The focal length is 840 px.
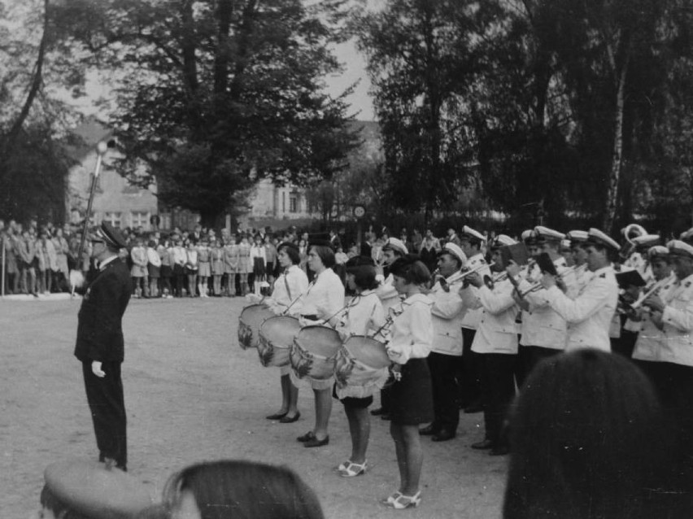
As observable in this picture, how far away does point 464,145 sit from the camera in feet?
80.0

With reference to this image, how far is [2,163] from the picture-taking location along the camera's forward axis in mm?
22609

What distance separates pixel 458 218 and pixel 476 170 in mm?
5988

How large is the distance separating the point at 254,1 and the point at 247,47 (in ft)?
4.53

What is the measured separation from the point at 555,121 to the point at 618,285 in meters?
21.2

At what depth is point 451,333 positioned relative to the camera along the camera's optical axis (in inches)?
305

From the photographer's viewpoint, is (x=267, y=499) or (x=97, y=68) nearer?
(x=267, y=499)

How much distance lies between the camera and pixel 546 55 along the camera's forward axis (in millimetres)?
26109

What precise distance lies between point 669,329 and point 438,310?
6.78 feet

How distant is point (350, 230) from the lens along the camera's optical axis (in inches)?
1329

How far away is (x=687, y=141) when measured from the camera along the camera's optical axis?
92.4 feet

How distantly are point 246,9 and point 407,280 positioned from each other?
2125 centimetres

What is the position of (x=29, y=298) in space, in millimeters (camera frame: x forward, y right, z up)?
(20250, -7659, -934)

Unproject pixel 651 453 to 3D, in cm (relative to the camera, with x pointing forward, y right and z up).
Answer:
(159, 58, -37)

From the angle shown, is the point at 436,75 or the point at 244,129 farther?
the point at 244,129

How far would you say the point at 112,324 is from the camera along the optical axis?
624 cm

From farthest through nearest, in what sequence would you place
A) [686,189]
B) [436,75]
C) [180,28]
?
1. [686,189]
2. [180,28]
3. [436,75]

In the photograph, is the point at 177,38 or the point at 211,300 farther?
the point at 177,38

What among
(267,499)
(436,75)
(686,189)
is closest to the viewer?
(267,499)

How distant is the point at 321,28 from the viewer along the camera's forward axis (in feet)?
82.5

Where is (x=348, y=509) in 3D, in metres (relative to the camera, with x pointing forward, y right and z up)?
(5.55, 0.01, -1.66)

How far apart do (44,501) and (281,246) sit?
6601 mm

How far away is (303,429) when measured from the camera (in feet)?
25.9
